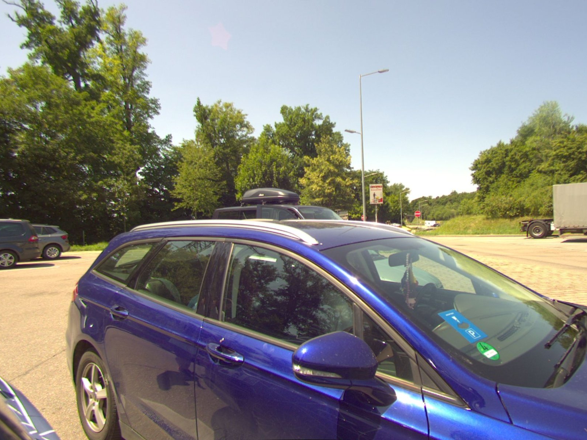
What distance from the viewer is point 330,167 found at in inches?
940

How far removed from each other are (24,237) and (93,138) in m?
15.5

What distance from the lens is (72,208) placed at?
27236 mm

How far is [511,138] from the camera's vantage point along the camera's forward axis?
48140 millimetres

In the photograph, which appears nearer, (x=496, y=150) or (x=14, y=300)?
(x=14, y=300)

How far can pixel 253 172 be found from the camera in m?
35.2

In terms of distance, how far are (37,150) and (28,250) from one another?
1354cm

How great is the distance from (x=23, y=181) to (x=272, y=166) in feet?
63.7

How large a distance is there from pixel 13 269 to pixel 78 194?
43.5 ft

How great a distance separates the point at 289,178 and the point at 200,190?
28.3 feet

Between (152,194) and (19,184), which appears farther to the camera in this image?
(152,194)

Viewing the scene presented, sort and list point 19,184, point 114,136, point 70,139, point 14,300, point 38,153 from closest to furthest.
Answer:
1. point 14,300
2. point 38,153
3. point 19,184
4. point 70,139
5. point 114,136

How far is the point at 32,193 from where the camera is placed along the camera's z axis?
24.3 m

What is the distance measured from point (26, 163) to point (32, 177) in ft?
3.91

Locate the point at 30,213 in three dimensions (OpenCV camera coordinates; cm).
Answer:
(-1838, -46, 2640)

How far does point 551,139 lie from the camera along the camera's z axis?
41.7 meters

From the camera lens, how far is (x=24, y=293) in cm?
830

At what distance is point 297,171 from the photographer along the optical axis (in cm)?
6875

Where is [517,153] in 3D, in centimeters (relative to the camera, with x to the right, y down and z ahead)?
(2846, -824, 4527)

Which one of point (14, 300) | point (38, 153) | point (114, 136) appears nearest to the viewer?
point (14, 300)

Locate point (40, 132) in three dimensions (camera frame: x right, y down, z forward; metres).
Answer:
(-17.49, -5.87, 26.08)

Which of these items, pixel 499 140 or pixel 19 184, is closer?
pixel 19 184

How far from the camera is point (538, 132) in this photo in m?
41.5
